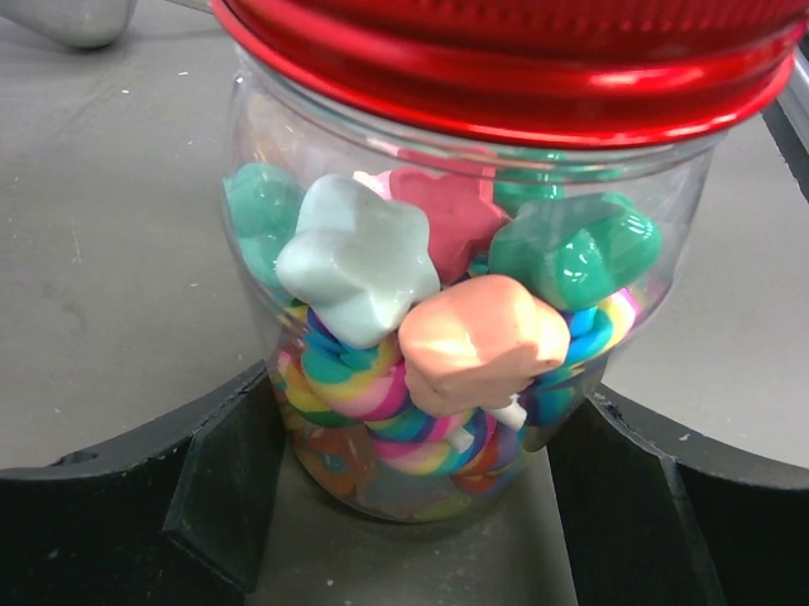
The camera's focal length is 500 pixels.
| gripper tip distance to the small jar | 3.4 inches |
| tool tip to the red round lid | 4.3 inches |
